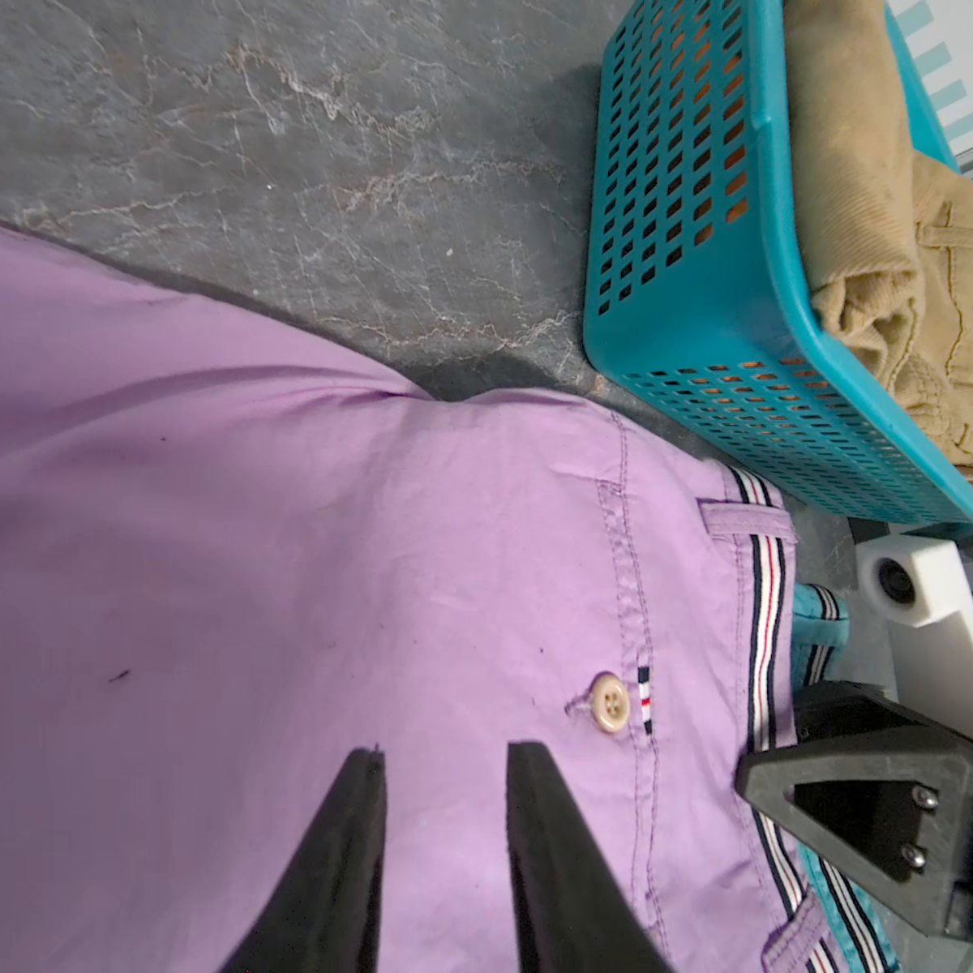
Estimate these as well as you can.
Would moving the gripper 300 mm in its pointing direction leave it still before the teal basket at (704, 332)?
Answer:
No.
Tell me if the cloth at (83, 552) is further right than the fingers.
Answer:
No.
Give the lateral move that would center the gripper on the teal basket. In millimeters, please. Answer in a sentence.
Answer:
The side offset from the fingertips to the teal basket works out to 100 mm right.
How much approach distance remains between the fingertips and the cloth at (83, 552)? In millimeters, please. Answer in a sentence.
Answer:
The forward distance from the fingertips along the gripper's axis to the cloth at (83, 552) is 47 mm.
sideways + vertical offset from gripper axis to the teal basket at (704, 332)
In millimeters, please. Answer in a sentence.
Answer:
Aligning the claw with the teal basket at (704, 332) in the gripper's frame takes 100 mm right and 39 mm up.
